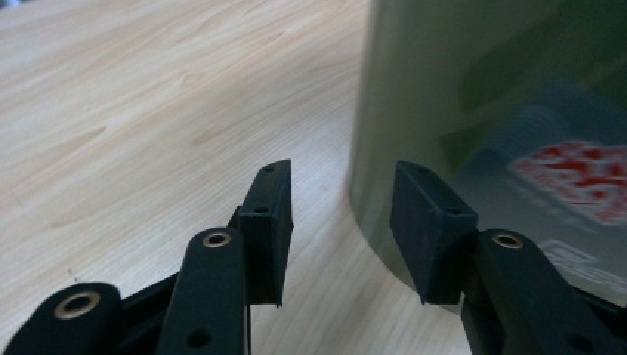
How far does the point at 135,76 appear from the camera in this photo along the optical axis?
25.3cm

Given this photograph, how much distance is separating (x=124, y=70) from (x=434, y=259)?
276 mm

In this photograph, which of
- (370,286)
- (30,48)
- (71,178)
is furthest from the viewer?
(30,48)

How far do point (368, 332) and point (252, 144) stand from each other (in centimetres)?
13.7

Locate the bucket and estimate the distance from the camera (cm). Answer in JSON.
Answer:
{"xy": [479, 95], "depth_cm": 8.2}

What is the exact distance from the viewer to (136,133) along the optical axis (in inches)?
8.66

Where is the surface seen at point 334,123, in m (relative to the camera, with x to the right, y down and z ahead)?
(0.016, -0.040, 0.240)

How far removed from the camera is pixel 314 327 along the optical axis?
158mm

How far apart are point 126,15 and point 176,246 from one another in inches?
9.88

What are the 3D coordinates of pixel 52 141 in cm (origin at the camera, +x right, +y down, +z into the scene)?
(-17.3, -2.4, 21.1)

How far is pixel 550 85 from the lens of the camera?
0.084 metres

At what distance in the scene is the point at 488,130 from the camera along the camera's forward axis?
0.334 feet

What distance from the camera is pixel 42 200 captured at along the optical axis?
0.186 metres

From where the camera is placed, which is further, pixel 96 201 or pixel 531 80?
pixel 96 201

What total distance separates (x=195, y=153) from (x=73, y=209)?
7.6 cm

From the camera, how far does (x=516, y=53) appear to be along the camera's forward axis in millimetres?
85

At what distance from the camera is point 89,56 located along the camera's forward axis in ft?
0.863
